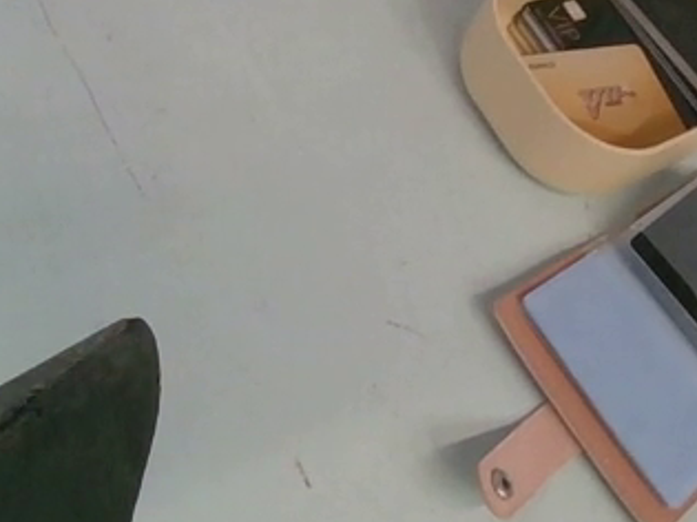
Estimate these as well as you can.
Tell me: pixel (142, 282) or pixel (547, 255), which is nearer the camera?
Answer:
pixel (142, 282)
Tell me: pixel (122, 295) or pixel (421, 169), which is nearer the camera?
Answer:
pixel (122, 295)
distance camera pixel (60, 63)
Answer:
13.8 inches
